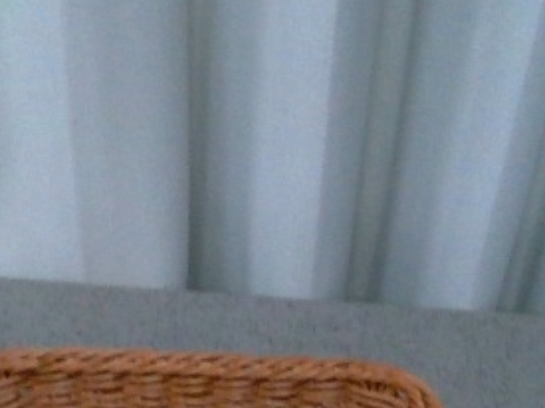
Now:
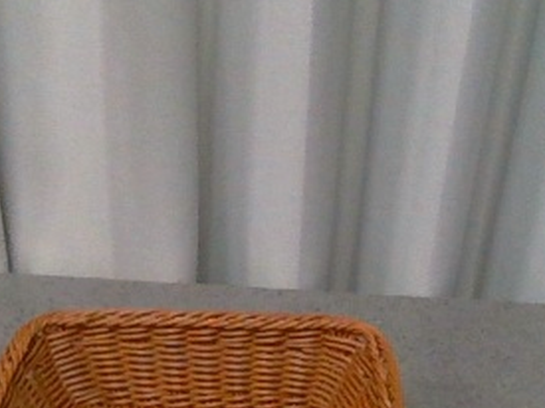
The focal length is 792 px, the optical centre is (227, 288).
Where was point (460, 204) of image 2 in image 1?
[517, 200]
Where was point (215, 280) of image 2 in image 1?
[209, 286]
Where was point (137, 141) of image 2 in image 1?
[111, 117]
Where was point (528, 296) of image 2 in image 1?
out of view
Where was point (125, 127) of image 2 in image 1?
[95, 100]
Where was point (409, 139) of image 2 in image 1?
[456, 118]
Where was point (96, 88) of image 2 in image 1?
[56, 48]
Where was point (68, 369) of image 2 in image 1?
out of view
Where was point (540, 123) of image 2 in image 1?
out of view
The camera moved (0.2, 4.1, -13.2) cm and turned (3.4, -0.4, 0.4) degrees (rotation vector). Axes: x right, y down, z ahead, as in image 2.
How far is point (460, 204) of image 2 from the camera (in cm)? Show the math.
Match in image 1: (517, 200)
Lens distortion: small
With the camera's turn undone = (517, 200) rotated by (-3.4, 0.4, -0.4) degrees = (521, 245)
Disparity in x = 521 − 460 = 61 px
Pixels from centre = 521 − 227 = 294 px
Depth = (focal length × move right − pixels from centre × move ahead) / disparity = (792 × 0.2 − 294 × (-13.2)) / 61 = (158.4 − (-3880.8)) / 61 = 4039.2 / 61 = 66.2 cm
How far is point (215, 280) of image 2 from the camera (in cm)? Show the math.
Match in image 1: (209, 286)
Lens distortion: small
With the camera's turn undone = (209, 286) rotated by (-3.4, 0.4, -0.4) degrees = (215, 333)
Disparity in y = 333 − 280 = 53 px
Pixels from centre = 333 − 288 = 45 px
Depth = (focal length × move down − pixels from centre × move ahead) / disparity = (792 × 4.1 − 45 × (-13.2)) / 53 = (3247.2 − (-594)) / 53 = 3841.2 / 53 = 72.5 cm
